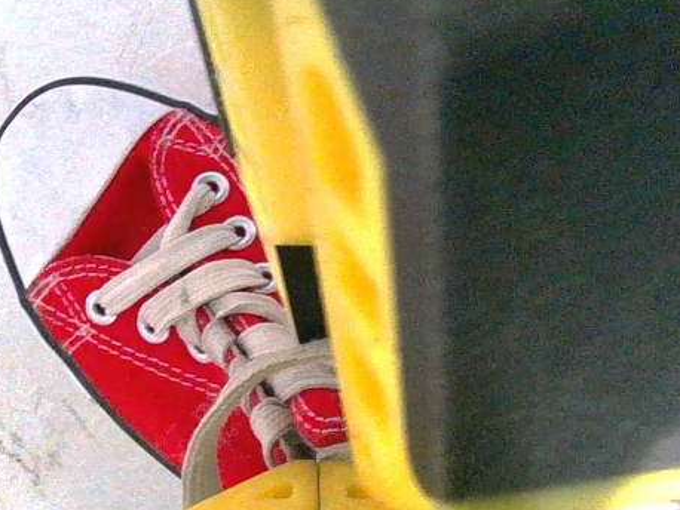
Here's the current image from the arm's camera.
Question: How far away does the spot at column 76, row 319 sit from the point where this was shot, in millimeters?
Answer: 159

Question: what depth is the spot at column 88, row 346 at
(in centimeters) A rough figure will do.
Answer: 16

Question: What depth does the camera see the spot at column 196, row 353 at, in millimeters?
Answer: 148

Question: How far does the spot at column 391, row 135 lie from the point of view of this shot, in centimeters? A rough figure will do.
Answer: 3

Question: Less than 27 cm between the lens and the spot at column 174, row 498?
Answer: Yep.

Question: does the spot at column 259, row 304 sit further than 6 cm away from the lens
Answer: Yep.

